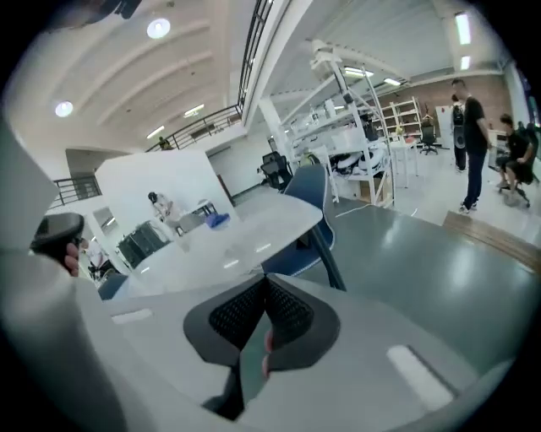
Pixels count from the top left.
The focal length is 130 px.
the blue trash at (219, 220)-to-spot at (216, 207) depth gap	9.6ft
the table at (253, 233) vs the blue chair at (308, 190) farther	the blue chair
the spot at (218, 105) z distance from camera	19.0ft
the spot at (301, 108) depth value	5.3ft
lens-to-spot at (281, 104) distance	10.3ft
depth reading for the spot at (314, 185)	1.8ft
